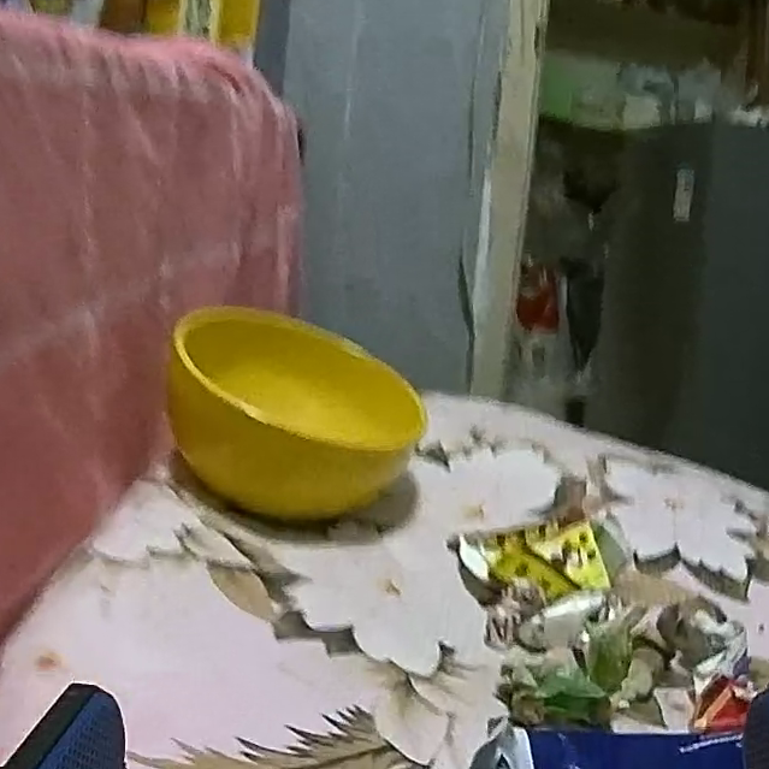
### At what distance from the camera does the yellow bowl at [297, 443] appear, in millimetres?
323 millimetres

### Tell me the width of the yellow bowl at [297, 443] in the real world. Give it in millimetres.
122 millimetres

